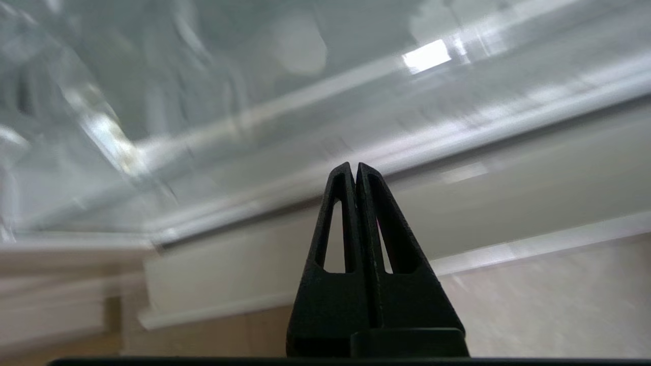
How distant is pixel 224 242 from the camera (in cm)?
27.4

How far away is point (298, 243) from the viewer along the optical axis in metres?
0.249

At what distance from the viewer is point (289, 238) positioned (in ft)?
0.830
